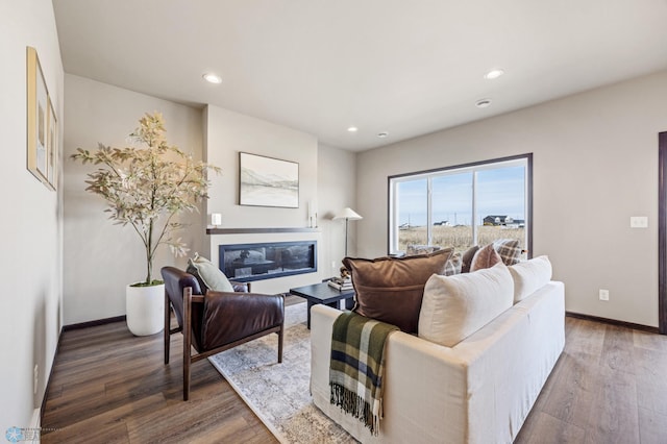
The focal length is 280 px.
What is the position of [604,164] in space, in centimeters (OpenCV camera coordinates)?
(301, -64, 306)

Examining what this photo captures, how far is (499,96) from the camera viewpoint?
3.25 metres

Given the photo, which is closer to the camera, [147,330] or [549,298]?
[549,298]

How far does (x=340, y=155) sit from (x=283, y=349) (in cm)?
404

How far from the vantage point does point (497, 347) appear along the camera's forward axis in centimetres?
120

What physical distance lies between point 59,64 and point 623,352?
218 inches

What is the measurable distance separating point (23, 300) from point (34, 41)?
1320 millimetres

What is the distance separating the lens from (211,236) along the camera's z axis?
345 cm

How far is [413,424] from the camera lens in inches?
44.3

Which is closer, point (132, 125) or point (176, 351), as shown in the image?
point (176, 351)

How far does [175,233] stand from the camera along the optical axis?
3451 millimetres

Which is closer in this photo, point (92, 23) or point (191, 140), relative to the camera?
point (92, 23)

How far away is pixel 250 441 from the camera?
4.62 feet

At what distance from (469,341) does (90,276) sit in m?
3.60

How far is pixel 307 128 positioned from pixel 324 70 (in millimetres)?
1691

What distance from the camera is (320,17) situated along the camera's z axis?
2035 mm

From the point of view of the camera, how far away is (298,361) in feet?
7.24

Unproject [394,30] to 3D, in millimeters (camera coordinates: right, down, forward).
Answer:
(479, -1502, 2164)

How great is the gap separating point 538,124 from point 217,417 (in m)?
4.47

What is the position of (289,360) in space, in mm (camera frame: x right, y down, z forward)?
(-358, 1115, 2225)

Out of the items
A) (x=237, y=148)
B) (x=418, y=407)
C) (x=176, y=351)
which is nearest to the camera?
(x=418, y=407)

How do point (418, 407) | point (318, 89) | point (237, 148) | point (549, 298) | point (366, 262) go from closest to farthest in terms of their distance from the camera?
point (418, 407) → point (366, 262) → point (549, 298) → point (318, 89) → point (237, 148)

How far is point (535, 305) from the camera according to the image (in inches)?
65.5
